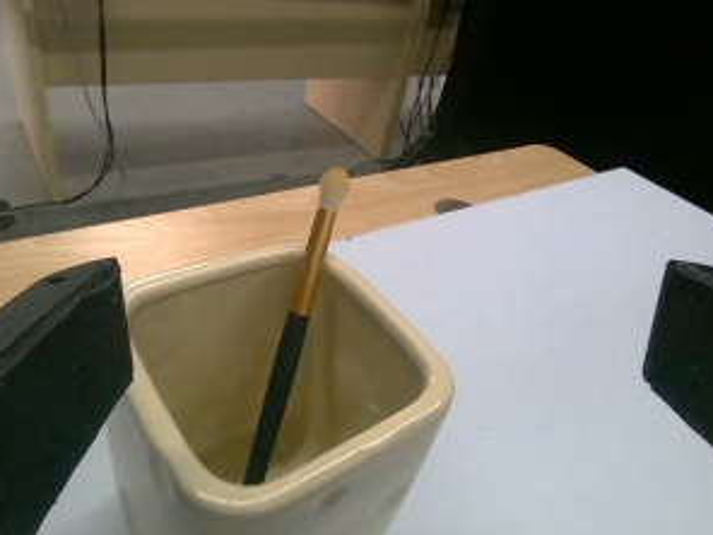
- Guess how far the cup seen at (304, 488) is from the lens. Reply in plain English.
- Approximately 0.113 m.
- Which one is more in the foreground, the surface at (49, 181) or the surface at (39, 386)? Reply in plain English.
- That's the surface at (39, 386).
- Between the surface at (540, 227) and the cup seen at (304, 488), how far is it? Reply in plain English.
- My estimate is 0.394 m.
